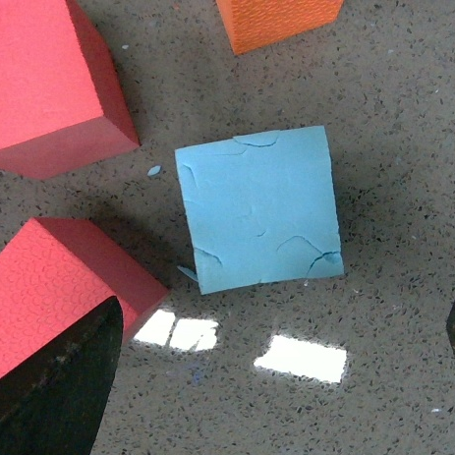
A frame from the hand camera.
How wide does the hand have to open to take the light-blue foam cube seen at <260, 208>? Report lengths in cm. Roughly 5.9 cm
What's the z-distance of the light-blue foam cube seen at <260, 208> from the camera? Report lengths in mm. Roughly 155 mm
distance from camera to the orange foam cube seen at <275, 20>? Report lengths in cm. Roughly 19.2 cm
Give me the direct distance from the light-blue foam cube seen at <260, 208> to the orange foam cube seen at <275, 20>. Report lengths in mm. Roughly 104 mm
